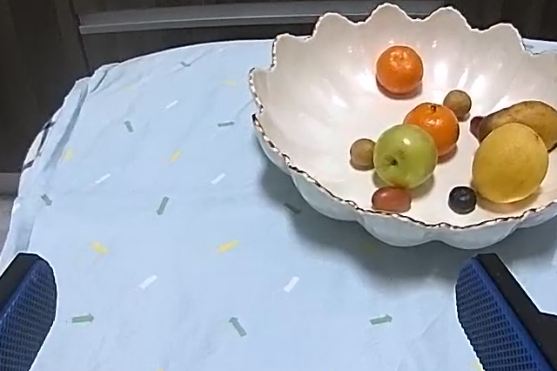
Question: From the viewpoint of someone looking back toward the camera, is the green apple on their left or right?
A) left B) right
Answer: A

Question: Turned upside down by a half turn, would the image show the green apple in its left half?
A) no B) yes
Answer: B

